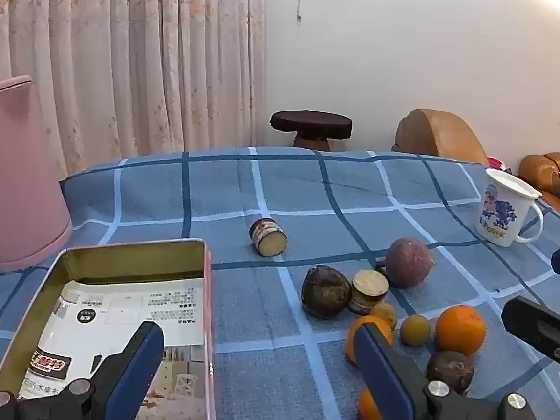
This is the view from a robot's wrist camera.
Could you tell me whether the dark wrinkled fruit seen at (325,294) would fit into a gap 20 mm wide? Nope
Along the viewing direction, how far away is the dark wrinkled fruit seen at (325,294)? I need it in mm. 241 mm
